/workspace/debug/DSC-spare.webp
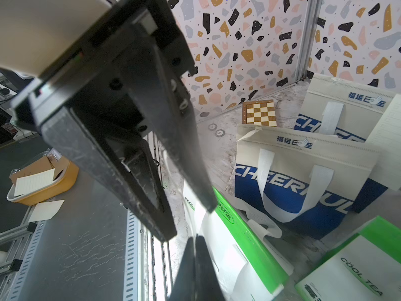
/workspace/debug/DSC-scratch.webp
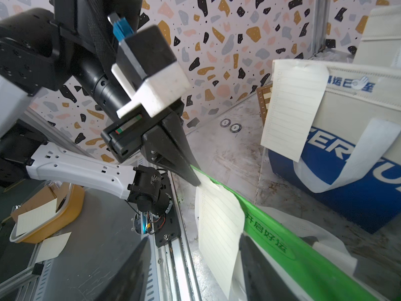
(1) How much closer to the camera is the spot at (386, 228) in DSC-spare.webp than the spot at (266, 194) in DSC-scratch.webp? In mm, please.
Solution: 239 mm.
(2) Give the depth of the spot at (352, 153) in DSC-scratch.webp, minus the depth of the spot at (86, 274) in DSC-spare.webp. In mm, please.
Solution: -263 mm.
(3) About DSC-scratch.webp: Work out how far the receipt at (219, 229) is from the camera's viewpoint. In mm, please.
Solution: ~184 mm.
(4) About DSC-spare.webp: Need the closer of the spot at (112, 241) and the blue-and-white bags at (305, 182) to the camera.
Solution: The blue-and-white bags at (305, 182).
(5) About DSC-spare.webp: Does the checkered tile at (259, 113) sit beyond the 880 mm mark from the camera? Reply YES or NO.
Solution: NO.
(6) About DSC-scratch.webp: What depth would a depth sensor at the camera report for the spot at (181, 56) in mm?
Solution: ~574 mm.
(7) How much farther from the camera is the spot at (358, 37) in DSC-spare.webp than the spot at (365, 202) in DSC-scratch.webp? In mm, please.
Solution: 288 mm.
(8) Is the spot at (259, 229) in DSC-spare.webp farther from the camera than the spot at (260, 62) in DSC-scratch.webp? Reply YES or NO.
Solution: NO.
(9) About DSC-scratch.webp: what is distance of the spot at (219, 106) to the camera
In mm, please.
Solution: ~734 mm.
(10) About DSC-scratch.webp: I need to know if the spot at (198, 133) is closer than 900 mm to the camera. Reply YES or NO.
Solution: YES.
